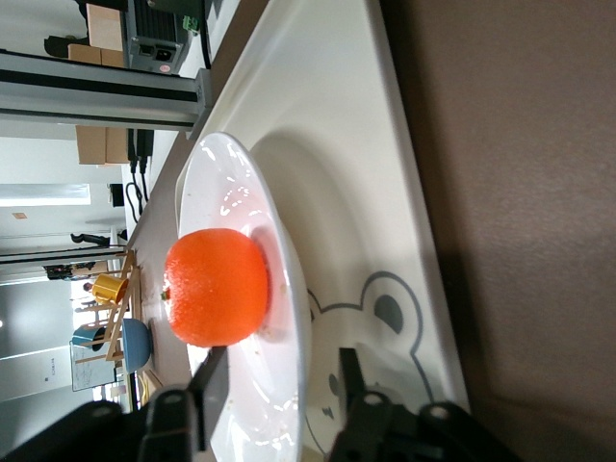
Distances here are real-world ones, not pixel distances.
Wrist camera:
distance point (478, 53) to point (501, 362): 3.7 in
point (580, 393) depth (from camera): 3.7 in
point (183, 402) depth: 4.4 in
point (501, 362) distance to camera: 4.4 in
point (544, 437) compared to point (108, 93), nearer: point (544, 437)
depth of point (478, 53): 4.4 in
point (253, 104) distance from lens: 10.0 in
